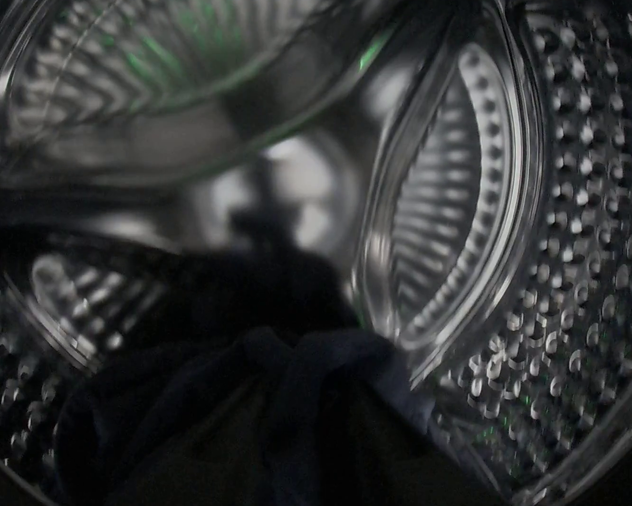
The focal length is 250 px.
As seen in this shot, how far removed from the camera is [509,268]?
22.5 centimetres

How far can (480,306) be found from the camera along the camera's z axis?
0.24m

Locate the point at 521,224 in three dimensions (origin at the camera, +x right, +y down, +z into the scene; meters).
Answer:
(0.216, -0.027, 0.215)

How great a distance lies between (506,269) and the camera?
0.23 metres

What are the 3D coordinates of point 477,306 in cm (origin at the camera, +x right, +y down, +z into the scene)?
(17.8, 5.9, 24.2)

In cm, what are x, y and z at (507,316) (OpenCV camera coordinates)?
(19.9, 6.7, 21.6)

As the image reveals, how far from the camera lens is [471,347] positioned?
234mm

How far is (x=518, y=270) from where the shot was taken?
217mm

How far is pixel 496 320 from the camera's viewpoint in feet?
0.74

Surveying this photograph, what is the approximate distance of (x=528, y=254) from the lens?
20.8 cm

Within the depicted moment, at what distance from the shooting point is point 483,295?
0.24m

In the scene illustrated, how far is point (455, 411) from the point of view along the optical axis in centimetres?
21.4
